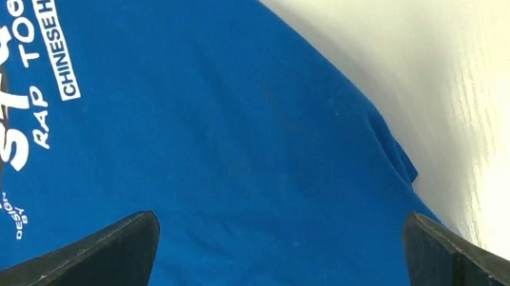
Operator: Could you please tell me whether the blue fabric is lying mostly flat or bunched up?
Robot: Mostly flat
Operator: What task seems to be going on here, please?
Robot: Handling blue fabric, perhaps to fold it
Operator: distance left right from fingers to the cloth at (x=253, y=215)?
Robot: left: 0.015 m
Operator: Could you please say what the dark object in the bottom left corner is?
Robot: A gripper finger
